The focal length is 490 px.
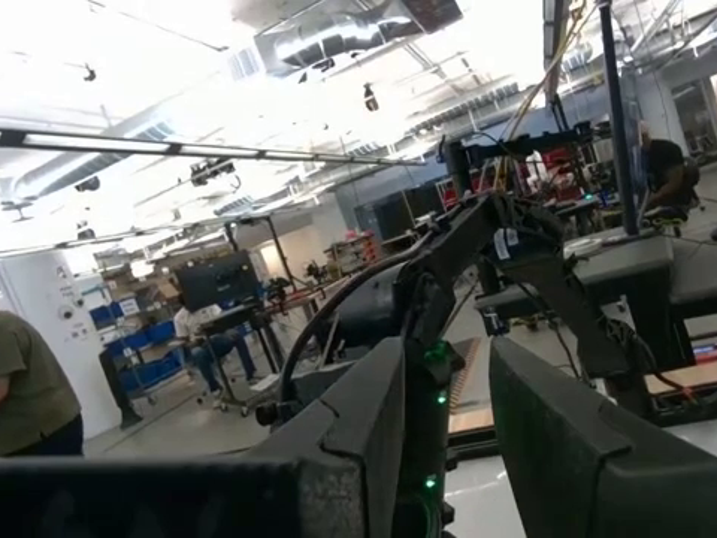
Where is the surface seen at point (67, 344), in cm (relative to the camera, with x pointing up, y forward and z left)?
(-73.0, 490.1, 278.6)

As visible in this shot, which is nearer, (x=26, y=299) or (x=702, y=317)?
(x=702, y=317)

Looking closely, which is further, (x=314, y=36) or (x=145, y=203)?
(x=145, y=203)

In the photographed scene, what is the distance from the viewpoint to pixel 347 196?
17.819ft

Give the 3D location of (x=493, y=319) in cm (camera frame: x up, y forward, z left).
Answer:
(-12.7, 120.5, -34.5)

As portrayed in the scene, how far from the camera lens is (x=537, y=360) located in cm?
8.8

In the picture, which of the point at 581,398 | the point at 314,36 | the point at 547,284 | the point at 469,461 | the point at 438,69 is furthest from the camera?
the point at 438,69

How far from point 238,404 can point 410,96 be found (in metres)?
3.484

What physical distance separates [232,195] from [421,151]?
84.41 inches

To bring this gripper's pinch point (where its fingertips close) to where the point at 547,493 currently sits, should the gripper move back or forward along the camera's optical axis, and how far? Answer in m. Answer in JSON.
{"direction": "back", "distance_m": 0.037}

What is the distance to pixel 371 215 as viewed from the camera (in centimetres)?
538.2

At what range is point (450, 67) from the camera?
4.914 meters

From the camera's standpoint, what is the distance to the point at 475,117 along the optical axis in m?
5.075

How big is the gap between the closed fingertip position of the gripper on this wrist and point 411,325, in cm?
22.4

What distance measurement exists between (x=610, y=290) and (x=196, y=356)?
416.6 centimetres

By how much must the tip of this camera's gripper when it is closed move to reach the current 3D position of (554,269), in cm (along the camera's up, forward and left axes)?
(1.9, 41.2, -19.8)

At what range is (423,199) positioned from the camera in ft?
17.475

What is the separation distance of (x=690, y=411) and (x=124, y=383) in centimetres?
538.6

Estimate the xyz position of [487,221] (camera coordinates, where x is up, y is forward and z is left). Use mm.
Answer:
(44, 450, -123)

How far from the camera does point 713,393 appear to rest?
63.6 cm

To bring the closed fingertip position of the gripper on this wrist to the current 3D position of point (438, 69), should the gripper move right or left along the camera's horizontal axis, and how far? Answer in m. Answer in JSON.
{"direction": "right", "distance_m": 0.807}

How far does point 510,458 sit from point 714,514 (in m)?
0.052

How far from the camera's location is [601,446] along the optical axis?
58 mm

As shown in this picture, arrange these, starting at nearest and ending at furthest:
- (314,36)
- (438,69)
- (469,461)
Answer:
(469,461) < (314,36) < (438,69)

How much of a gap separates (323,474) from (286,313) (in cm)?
472.4

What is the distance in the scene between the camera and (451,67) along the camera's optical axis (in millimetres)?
4913

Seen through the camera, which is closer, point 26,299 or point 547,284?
point 547,284
